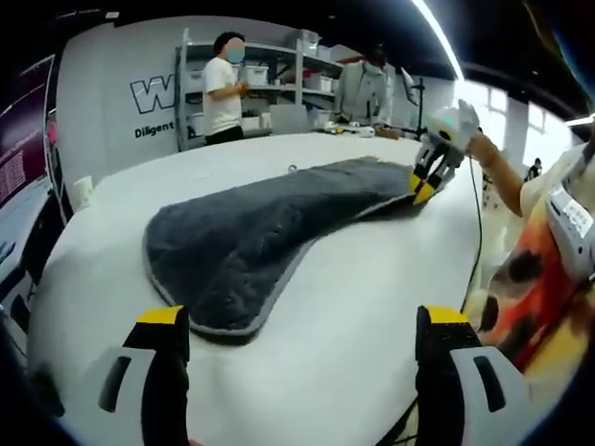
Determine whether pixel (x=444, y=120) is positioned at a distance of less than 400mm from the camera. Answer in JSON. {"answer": true}
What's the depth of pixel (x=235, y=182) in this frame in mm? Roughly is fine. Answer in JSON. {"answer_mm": 445}
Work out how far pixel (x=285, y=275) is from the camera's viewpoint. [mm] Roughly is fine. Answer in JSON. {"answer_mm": 199}
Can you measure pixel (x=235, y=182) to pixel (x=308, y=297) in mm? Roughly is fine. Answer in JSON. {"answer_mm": 345}
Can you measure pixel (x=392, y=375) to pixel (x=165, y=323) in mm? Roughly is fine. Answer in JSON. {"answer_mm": 153}
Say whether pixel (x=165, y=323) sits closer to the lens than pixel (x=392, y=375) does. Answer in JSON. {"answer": true}
